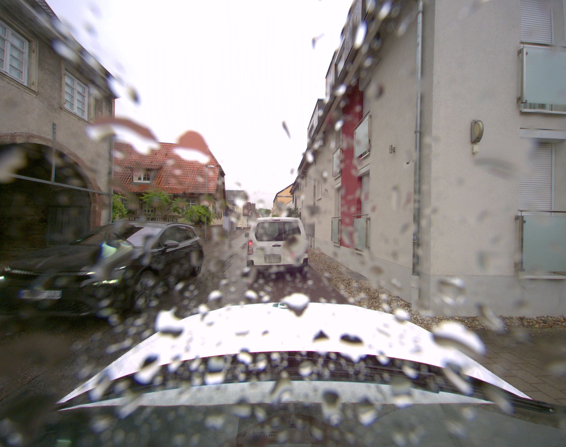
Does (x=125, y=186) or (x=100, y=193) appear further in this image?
(x=125, y=186)

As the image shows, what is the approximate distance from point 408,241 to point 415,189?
1018mm

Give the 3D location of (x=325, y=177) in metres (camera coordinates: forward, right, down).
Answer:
(11.14, 2.04, -2.30)

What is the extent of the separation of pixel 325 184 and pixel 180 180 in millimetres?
14728

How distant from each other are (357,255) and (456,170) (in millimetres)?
3652

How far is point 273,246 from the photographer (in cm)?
584

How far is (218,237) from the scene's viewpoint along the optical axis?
919 inches

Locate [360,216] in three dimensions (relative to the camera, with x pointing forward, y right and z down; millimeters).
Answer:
(6873, 2378, -188)

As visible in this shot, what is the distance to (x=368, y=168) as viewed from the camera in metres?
6.04

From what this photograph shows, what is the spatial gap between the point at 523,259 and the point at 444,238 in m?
1.53

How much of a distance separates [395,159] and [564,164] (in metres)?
2.77

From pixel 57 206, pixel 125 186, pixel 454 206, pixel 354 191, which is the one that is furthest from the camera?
pixel 125 186

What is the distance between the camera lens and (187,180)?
19764 mm

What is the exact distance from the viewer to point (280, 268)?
581cm

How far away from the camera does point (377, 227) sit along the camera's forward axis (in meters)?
5.51

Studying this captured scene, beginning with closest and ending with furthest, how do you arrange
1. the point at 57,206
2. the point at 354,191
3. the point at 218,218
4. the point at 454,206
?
the point at 454,206, the point at 354,191, the point at 57,206, the point at 218,218

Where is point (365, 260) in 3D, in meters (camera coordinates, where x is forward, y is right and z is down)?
(6.16, 2.28, 1.11)

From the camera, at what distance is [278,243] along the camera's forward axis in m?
5.87

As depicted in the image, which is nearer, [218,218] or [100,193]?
[100,193]

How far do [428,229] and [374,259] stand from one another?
223 centimetres

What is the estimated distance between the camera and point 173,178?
19.6 meters

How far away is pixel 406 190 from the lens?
430 cm
